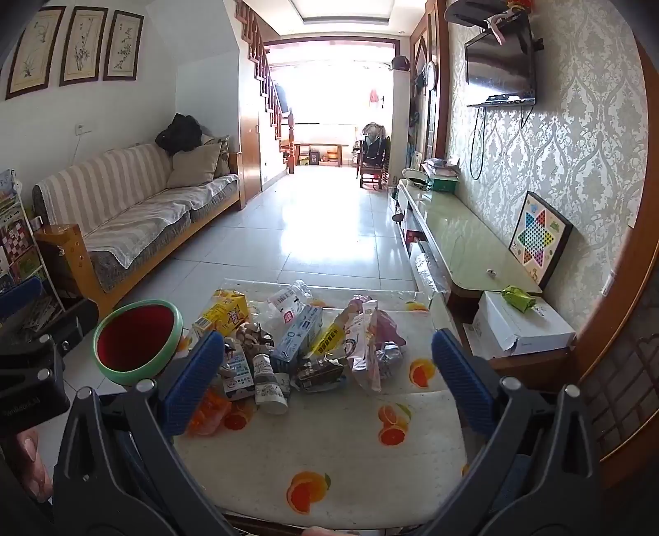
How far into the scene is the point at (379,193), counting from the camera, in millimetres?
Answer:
Approximately 3079 mm.
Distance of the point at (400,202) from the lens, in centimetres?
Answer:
Approximately 195.9 cm.
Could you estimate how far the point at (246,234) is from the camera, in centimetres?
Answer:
Approximately 196.0 cm.
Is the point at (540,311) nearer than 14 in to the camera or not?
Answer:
No.
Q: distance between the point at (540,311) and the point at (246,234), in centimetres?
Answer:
Approximately 195.0 cm.
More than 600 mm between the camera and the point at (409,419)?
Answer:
No.
